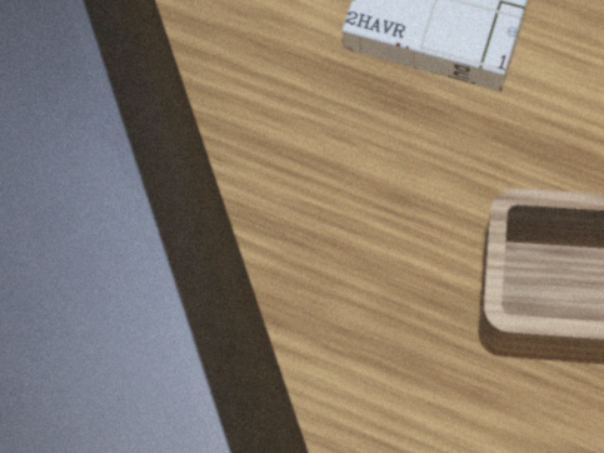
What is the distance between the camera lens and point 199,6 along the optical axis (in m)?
0.71

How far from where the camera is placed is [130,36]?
49.5 centimetres

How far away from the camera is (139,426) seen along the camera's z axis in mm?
357

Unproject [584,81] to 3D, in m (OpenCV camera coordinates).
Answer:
(0.142, -0.072, 0.684)

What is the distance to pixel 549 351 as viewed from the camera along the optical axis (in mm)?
624

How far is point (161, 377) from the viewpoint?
1.180 ft

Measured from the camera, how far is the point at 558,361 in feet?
2.14

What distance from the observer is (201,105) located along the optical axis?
0.70 m

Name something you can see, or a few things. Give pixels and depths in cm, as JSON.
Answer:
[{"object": "box", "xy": [443, 4], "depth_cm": 67.2}]

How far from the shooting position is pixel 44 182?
0.38 meters

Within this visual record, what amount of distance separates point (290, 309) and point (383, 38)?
0.14 meters

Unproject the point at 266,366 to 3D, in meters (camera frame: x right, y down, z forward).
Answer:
(-0.015, 0.060, 0.586)
